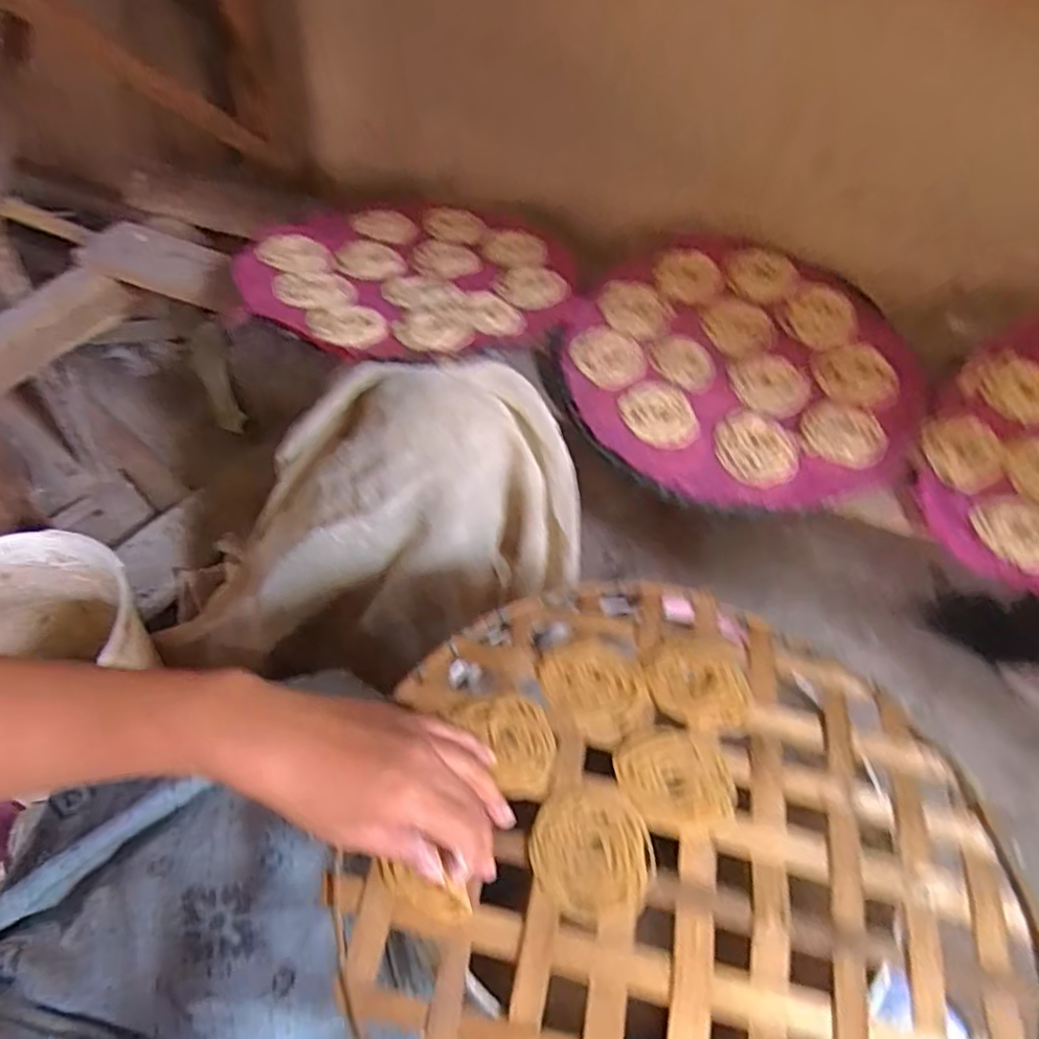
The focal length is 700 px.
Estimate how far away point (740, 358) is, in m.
0.678
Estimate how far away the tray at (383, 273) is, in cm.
77.6
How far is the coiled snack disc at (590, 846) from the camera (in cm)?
40.4
